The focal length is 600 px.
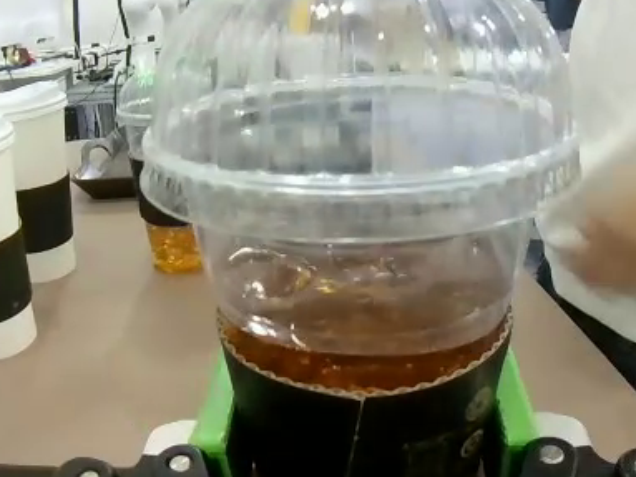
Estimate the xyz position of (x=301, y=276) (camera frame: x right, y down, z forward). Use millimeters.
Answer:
(-3, 6, 96)

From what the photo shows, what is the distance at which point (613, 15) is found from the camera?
1.363 ft

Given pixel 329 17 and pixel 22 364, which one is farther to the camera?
pixel 22 364

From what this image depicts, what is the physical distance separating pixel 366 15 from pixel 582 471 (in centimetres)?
8.7

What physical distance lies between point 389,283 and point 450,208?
0.054 feet

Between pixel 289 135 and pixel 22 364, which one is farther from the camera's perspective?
pixel 22 364

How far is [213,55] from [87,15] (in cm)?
286.0

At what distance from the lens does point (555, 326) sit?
0.430m

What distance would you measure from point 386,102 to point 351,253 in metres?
0.023

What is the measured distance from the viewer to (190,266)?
1.745 feet

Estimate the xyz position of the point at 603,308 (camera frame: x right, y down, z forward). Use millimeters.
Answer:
(237, 61, 462)

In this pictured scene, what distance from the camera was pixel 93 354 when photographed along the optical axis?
414 mm

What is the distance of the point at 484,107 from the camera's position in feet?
0.285

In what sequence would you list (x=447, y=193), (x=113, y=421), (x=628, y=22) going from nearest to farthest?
1. (x=447, y=193)
2. (x=113, y=421)
3. (x=628, y=22)

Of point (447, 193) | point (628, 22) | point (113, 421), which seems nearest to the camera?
point (447, 193)

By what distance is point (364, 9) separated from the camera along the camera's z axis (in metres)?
0.088

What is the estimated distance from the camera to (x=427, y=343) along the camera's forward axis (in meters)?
0.099

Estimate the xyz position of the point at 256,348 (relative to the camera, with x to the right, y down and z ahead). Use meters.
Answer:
(-0.011, 0.020, 0.107)

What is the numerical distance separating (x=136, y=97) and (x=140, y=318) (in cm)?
17.7

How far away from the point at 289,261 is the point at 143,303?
1.367ft

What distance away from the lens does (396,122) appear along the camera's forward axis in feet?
0.279

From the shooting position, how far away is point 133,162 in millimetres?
497

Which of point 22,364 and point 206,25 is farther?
point 22,364
